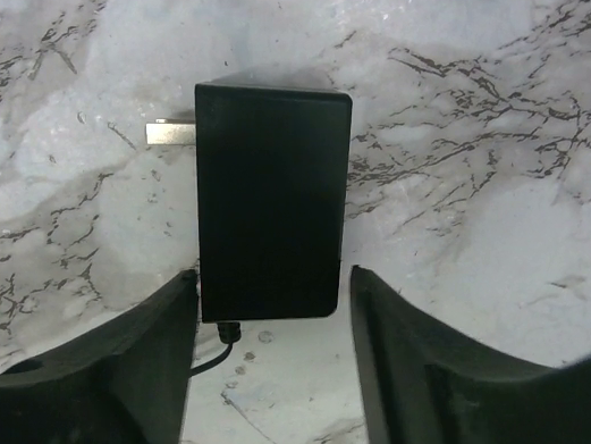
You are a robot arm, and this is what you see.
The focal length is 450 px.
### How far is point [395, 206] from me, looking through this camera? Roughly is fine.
~0.16 metres

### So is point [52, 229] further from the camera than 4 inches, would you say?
Yes

